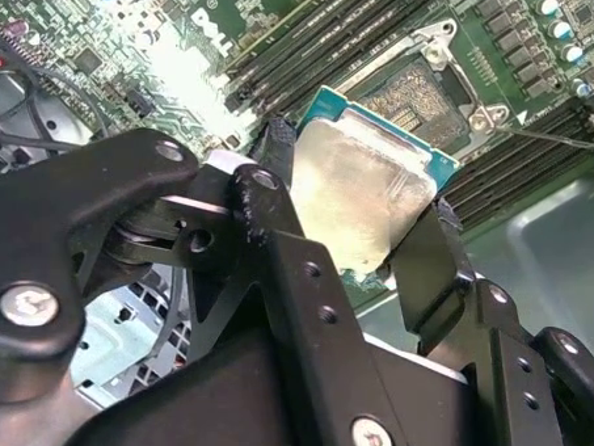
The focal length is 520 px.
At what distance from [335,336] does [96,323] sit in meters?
0.220

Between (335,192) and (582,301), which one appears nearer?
(335,192)

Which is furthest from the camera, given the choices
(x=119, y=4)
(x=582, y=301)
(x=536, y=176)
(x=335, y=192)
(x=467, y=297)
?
(x=536, y=176)

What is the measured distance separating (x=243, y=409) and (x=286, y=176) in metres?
0.066

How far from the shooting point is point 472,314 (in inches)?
4.29

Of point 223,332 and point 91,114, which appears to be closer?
point 223,332

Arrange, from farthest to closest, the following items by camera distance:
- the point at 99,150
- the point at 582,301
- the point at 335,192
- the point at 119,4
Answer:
1. the point at 119,4
2. the point at 582,301
3. the point at 335,192
4. the point at 99,150

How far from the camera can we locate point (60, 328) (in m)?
0.061

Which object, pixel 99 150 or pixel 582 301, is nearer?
pixel 99 150

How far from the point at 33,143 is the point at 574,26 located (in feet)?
0.955

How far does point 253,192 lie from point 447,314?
0.053 m

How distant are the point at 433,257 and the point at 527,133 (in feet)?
0.605

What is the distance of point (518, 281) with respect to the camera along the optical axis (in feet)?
0.901

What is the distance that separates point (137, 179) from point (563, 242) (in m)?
0.253

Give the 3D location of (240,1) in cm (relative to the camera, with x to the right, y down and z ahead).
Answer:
(-2.8, -11.1, 26.2)

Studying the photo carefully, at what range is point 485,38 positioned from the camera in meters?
0.262

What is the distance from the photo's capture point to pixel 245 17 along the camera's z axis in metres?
0.266

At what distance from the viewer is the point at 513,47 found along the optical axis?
0.261m

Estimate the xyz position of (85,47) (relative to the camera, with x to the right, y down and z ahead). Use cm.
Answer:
(-11.2, -9.3, 27.9)

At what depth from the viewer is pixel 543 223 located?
29.8 centimetres

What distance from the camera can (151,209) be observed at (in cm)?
9.9

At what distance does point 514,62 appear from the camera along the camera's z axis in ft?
0.856

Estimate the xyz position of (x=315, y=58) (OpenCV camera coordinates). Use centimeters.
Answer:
(1.0, -8.6, 27.1)
